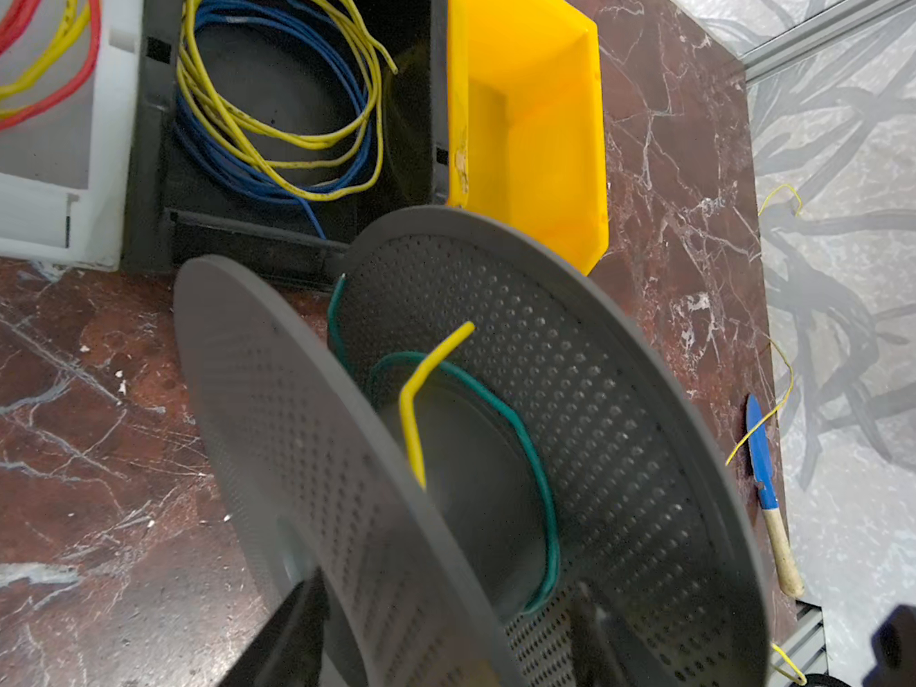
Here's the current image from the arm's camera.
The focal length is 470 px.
teleop check: sideways distance from claw to the black bin at (187, 217)?
The lateral offset of the black bin at (187, 217) from the gripper fingertips is 10 cm left.
How far should the hand move laterally to line up with the yellow bin at (524, 50)?
Relative to the jaws, the side-to-side position of the yellow bin at (524, 50) is 6 cm right.
In the approach direction, what's the distance between the fingertips and the yellow bin at (524, 50)?
Looking down the gripper's axis, the fingertips are behind the yellow bin at (524, 50) by 30 cm.
